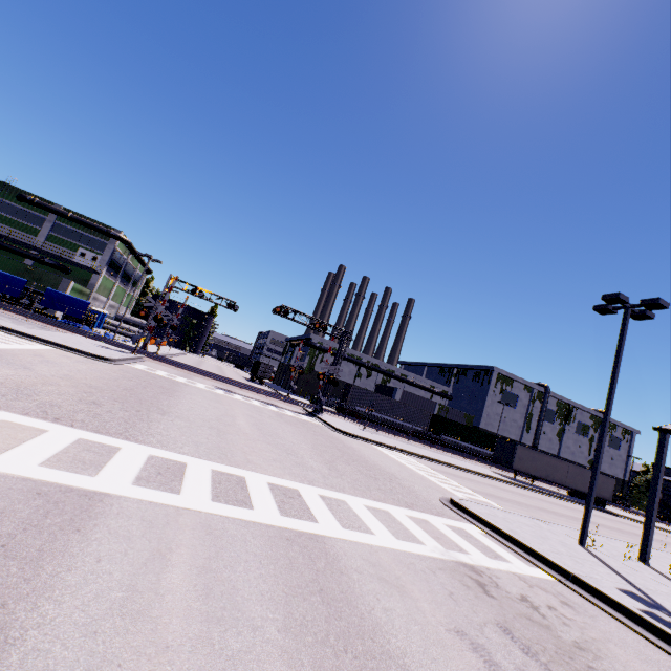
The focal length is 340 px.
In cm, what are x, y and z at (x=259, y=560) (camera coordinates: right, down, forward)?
(-111, 328, 490)

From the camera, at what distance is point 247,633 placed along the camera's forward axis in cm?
350

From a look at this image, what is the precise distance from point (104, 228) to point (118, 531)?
2258 inches

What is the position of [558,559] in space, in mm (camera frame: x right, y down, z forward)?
(6335, 6364, 9539)

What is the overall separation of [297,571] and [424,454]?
81.9 feet

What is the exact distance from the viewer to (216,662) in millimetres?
3057

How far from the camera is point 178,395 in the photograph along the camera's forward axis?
16812mm

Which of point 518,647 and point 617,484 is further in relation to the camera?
point 617,484

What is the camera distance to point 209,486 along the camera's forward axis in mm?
6906

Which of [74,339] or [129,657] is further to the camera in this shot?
[74,339]

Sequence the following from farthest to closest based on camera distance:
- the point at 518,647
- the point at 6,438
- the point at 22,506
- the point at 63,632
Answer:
the point at 6,438 > the point at 518,647 > the point at 22,506 > the point at 63,632

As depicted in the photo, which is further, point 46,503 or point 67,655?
point 46,503

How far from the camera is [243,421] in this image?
1574 centimetres

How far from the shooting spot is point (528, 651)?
16.2 feet

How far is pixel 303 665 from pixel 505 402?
65088mm

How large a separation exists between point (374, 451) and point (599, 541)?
447 inches

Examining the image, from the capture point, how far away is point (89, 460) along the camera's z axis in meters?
6.23

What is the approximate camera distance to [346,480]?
1134 cm

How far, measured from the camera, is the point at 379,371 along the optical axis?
60875mm

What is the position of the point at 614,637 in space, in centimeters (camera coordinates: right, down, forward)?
(531, 575, 638)

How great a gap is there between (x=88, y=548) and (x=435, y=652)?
4417 mm

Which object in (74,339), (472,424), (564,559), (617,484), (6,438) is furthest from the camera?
(617,484)

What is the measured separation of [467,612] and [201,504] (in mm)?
4792
